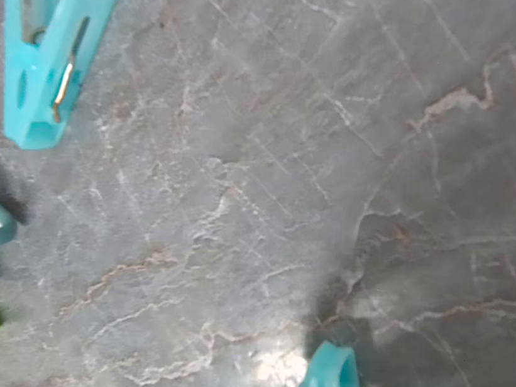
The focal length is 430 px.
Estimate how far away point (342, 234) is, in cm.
9.8
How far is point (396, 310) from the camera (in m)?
0.096
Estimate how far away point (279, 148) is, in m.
0.101
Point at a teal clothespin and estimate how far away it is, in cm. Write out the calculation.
Location: (54, 28)
Endpoints: (5, 35), (102, 35)
Size in pixels = 102 − 5 = 97 px
Physical size ≈ 2.6 cm
Distance from the camera = focal length × physical size / size in pixels = 430 × 2.6 / 97 = 11.5 cm
